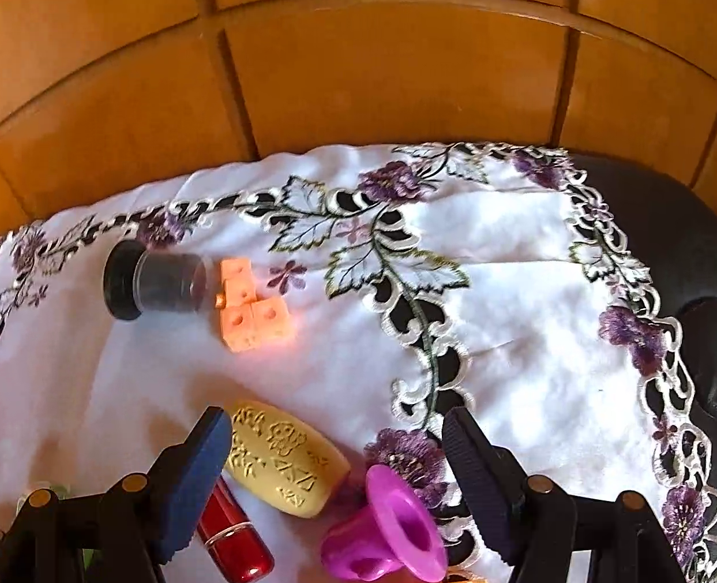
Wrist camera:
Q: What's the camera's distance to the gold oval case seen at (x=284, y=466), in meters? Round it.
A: 0.14 m or so.
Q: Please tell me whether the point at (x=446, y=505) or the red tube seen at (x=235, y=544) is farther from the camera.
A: The point at (x=446, y=505) is farther.
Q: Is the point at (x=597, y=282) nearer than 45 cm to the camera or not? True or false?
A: true
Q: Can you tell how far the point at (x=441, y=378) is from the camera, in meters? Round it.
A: It's roughly 0.19 m from the lens.
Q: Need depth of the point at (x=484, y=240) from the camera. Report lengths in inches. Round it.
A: It's about 10 in away.
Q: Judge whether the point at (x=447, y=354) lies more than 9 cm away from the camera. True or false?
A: true
